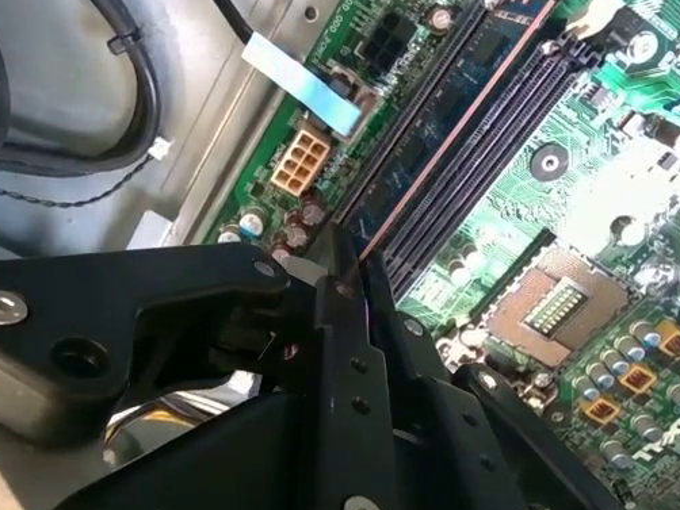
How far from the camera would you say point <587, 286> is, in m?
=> About 0.188 m
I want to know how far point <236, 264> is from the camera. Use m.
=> About 0.105 m
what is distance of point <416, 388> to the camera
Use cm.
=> About 9.8 cm
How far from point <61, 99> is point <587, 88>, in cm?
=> About 16.6 cm
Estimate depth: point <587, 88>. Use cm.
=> About 16.1 cm
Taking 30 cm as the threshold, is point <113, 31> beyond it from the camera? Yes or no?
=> No
